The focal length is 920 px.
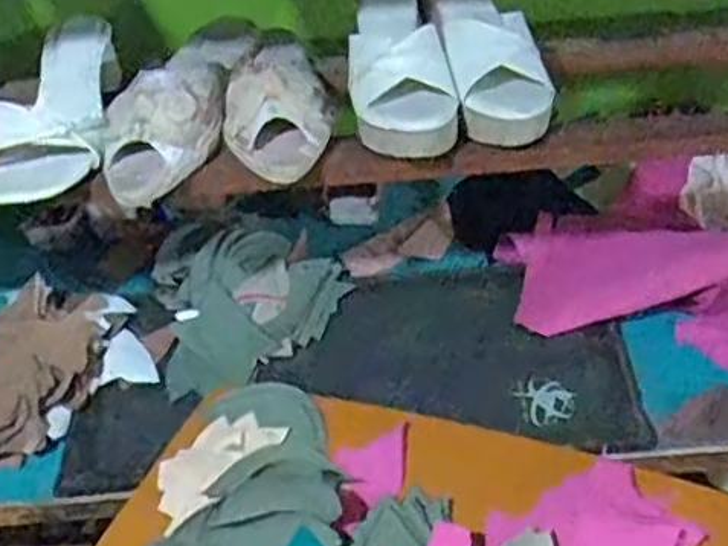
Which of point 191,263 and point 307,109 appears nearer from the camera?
point 307,109

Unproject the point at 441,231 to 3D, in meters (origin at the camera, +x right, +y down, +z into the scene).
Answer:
(0.098, -0.053, 1.143)

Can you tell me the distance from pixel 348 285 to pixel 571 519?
0.46 metres

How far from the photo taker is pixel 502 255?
104.5 centimetres

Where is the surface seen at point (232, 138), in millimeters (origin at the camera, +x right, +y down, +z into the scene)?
(-110, -114, 779)

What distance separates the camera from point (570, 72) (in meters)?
0.99

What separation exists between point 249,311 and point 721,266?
0.49 m

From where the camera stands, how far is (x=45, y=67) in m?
0.84

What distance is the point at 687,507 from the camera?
65.3 cm

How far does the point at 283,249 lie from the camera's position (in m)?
1.05

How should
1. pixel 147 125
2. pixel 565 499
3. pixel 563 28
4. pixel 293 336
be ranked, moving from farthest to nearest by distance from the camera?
pixel 293 336 > pixel 563 28 > pixel 147 125 > pixel 565 499

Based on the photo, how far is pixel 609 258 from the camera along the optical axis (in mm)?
953

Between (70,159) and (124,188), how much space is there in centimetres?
6.3

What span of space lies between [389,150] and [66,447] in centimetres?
43.1

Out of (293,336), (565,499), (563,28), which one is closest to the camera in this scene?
(565,499)

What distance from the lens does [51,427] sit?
0.91 meters

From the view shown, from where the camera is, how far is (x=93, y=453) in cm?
90.6

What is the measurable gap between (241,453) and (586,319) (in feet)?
1.32

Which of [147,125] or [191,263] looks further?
[191,263]

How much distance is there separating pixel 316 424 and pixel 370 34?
33.5 centimetres

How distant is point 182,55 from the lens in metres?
0.90

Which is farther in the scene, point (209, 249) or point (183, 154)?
point (209, 249)

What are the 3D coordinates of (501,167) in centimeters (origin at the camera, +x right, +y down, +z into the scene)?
(11.5, -8.9, 76.0)
